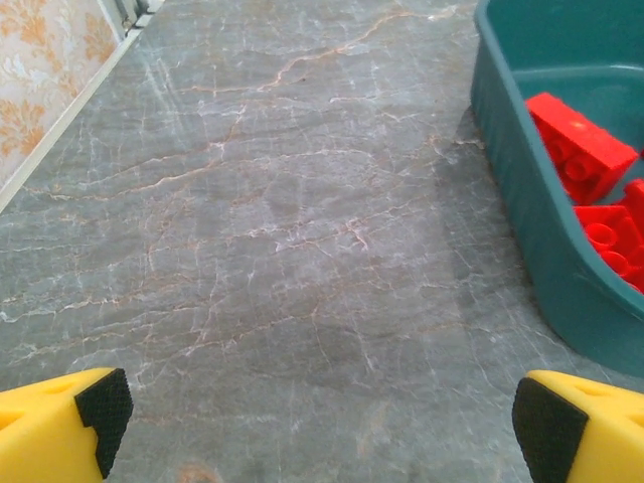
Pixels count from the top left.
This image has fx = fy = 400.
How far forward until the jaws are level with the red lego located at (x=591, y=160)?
Approx. 13.6 cm.
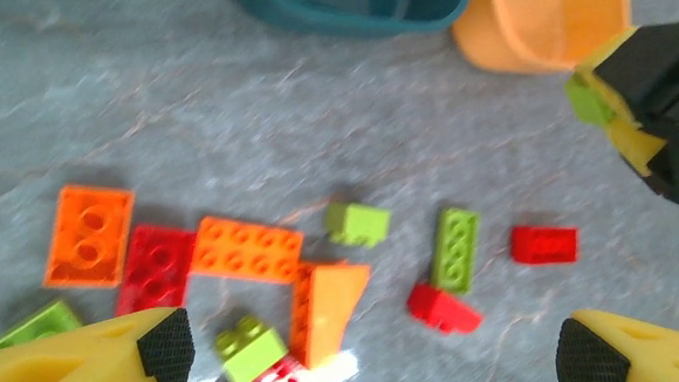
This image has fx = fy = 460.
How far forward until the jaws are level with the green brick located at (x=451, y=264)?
Approx. 21.7 cm.
